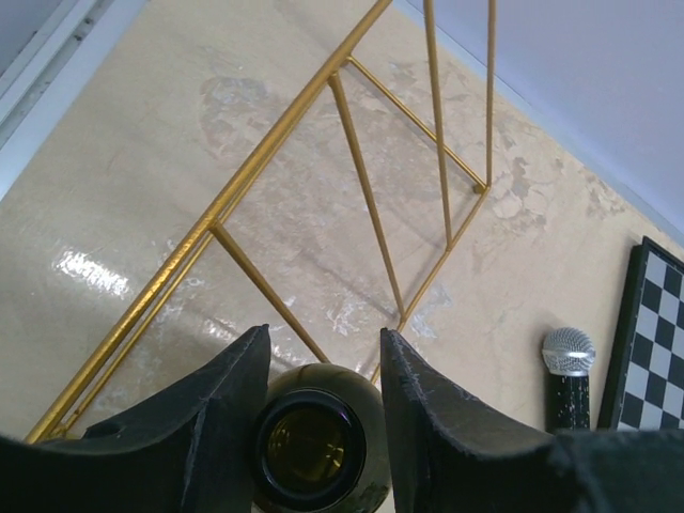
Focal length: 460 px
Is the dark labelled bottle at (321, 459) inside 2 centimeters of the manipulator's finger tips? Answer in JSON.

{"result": false}

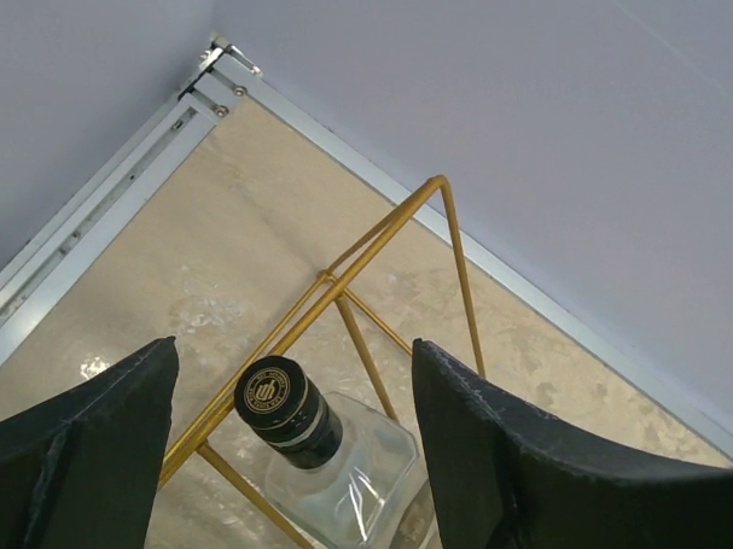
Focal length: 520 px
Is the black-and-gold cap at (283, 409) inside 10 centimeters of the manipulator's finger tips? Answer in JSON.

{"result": true}

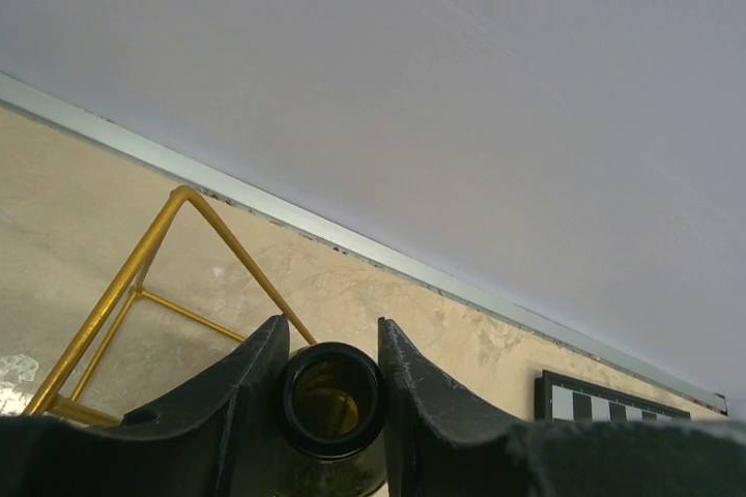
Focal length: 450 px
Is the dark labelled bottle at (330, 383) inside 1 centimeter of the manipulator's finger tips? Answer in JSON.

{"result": false}

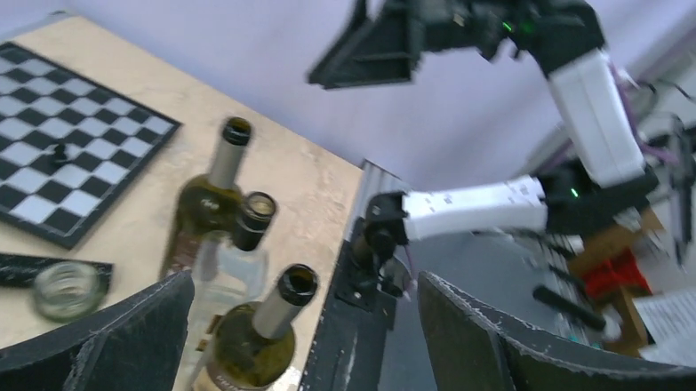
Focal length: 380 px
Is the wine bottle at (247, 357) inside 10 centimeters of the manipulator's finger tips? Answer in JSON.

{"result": false}

